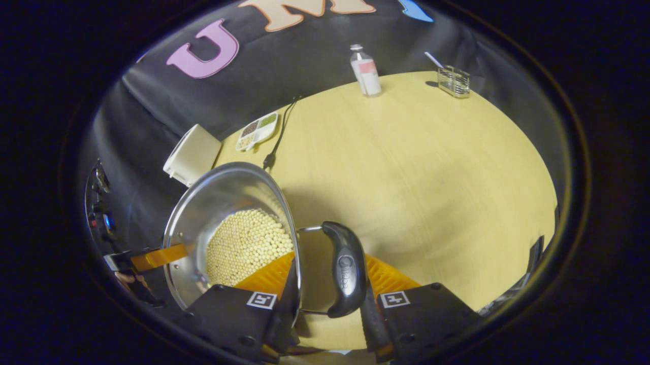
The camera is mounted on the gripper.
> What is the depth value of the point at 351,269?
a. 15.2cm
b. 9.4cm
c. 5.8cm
b.
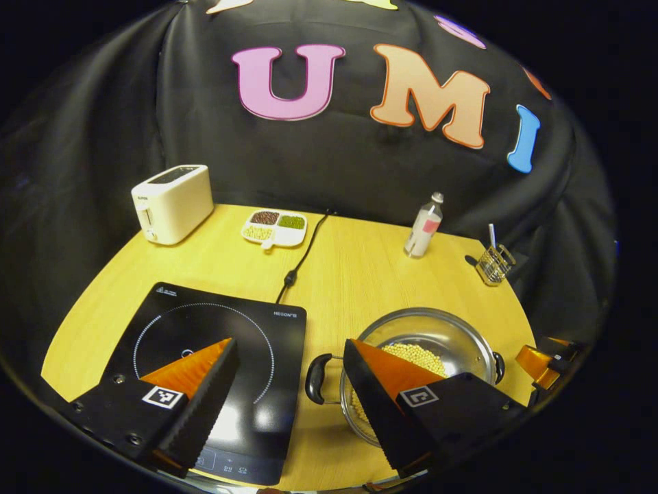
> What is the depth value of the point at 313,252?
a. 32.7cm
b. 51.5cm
b.
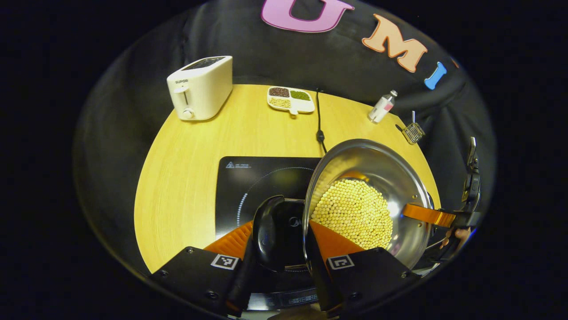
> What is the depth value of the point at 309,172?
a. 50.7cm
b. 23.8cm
b.
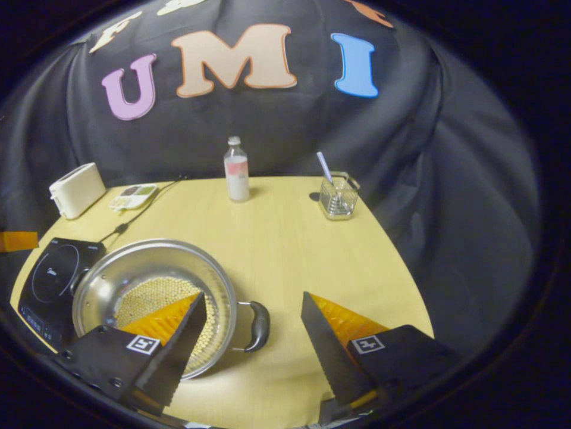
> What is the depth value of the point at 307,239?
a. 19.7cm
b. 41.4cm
b.
